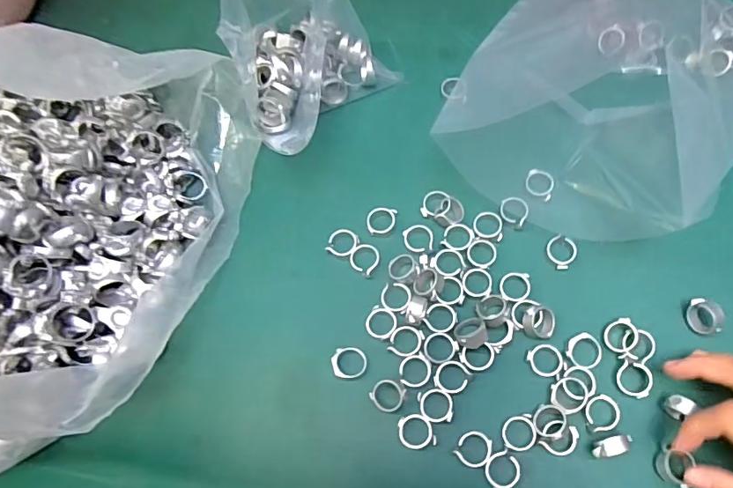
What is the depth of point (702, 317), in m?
0.315
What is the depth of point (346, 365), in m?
0.323
